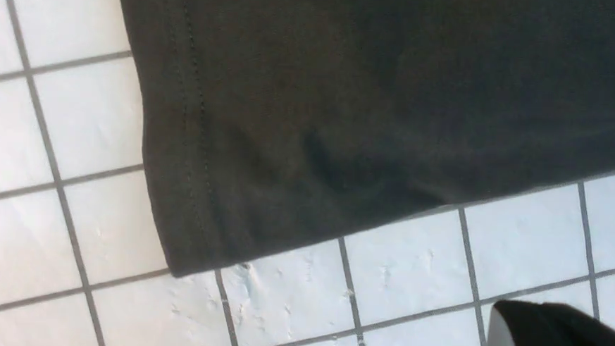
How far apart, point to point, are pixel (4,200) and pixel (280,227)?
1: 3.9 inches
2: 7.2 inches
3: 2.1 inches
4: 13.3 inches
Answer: 1: 3.9 inches
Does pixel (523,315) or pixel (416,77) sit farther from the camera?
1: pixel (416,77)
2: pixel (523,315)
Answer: 1: pixel (416,77)
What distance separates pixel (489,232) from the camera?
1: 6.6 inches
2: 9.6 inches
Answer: 2: 9.6 inches
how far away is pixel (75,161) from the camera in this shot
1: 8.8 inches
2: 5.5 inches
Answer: 1: 8.8 inches
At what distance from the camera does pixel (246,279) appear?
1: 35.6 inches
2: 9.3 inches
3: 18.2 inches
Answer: 2: 9.3 inches
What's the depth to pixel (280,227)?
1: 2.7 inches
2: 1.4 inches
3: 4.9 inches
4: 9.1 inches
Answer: 4: 9.1 inches
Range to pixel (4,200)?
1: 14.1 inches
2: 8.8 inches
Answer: 2: 8.8 inches
